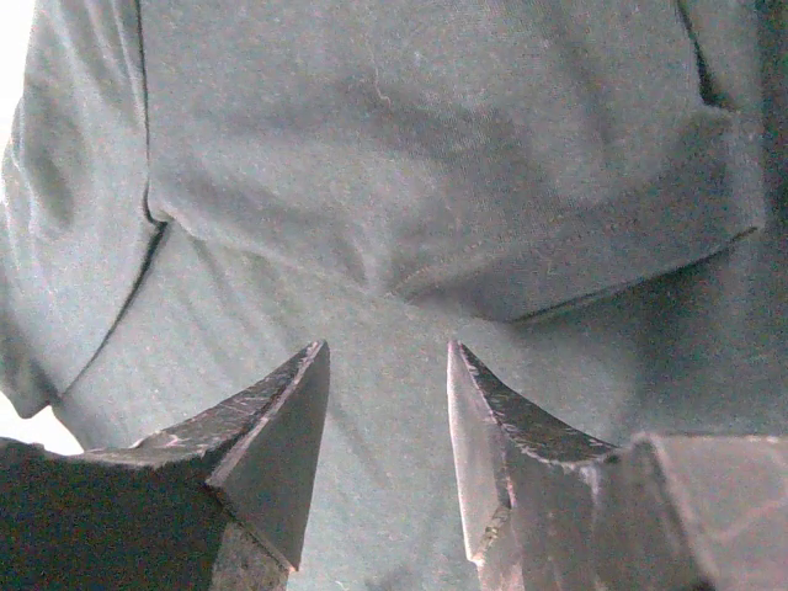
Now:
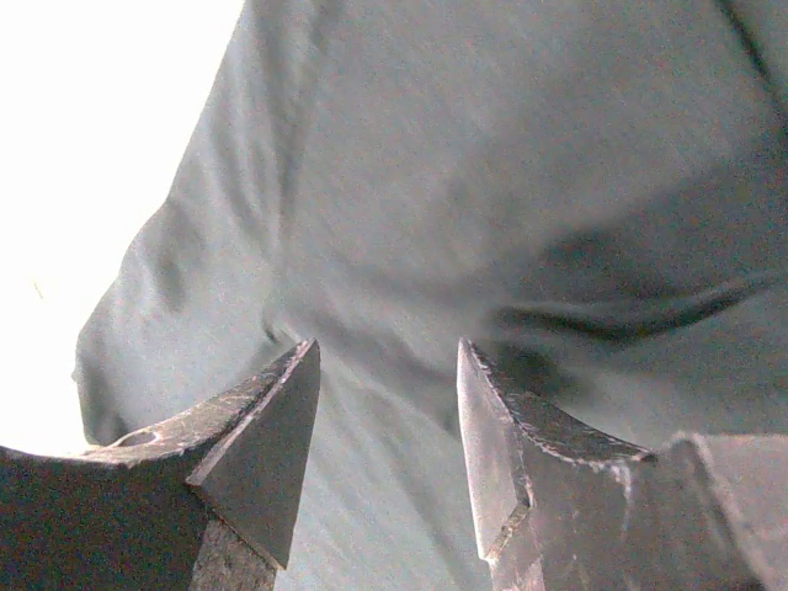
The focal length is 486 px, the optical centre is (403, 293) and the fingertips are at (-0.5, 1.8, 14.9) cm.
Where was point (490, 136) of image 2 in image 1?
out of view
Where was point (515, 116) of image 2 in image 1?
out of view
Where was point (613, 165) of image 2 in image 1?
out of view
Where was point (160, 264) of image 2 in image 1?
[38, 165]
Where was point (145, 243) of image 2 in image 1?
[18, 141]
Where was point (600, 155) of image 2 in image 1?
out of view
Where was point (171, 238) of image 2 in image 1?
[43, 130]
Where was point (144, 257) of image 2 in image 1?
[19, 159]
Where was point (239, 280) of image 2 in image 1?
[117, 168]
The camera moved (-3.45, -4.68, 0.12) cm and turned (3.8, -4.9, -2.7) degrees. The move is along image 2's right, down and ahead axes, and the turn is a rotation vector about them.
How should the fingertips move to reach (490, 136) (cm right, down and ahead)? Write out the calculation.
In image 1: out of view, so can't triangulate
Estimated depth ~ 14.9 cm
Right of the camera = (x - centre x) * depth / focal length = (490 - 403) * 14.9 / 486 = 2.7 cm
Down from the camera = (y - centre y) * depth / focal length = (136 - 293) * 14.9 / 486 = -4.8 cm
Offset = (right, down, depth) - fingertips = (2.7, -4.8, 14.9) - (-0.5, 1.8, 14.9) = (3.2, -6.6, 0.0) cm
If I closed now, would that point be between the fingertips? no
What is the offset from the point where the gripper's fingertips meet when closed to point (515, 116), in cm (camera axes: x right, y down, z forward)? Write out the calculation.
In image 1: out of view, so can't triangulate
Estimated depth ~ 14.2 cm
Right of the camera = (x - centre x) * depth / focal length = (515 - 403) * 14.2 / 486 = 3.3 cm
Down from the camera = (y - centre y) * depth / focal length = (116 - 293) * 14.2 / 486 = -5.2 cm
Offset = (right, down, depth) - fingertips = (3.3, -5.2, 14.2) - (-0.5, 1.8, 14.9) = (3.8, -7.0, -0.7) cm
If I closed now, would that point be between the fingertips? no
